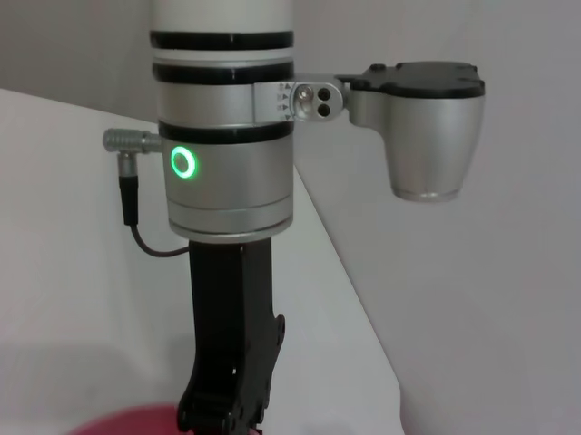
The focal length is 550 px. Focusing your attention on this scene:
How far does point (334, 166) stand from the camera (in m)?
0.663

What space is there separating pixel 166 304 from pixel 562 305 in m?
0.311

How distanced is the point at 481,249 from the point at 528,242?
47 mm

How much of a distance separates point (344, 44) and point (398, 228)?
0.233 metres

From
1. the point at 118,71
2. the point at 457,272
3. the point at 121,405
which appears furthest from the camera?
the point at 118,71

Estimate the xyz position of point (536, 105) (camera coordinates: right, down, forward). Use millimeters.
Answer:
(195, -92, 450)

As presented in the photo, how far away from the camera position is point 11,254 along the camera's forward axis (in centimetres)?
41.6

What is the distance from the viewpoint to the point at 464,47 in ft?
1.660

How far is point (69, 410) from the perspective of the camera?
0.357 meters

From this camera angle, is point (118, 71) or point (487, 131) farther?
point (118, 71)

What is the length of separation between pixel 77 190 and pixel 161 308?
13.6 cm

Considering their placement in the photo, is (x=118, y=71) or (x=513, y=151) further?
(x=118, y=71)

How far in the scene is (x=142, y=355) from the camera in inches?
15.80

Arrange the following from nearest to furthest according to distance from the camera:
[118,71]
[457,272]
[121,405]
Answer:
[121,405]
[457,272]
[118,71]

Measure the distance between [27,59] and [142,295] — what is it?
78.6 centimetres

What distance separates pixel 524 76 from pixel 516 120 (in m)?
0.036

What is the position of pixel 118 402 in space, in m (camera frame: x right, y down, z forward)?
(-0.120, 0.124, 0.373)

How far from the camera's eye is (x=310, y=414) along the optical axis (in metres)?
0.464

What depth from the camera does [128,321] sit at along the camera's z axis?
415 millimetres

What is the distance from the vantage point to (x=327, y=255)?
644 millimetres

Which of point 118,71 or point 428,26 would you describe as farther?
point 118,71

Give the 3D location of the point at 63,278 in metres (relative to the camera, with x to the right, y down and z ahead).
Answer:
(-0.176, 0.045, 0.418)

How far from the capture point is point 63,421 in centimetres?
35.2
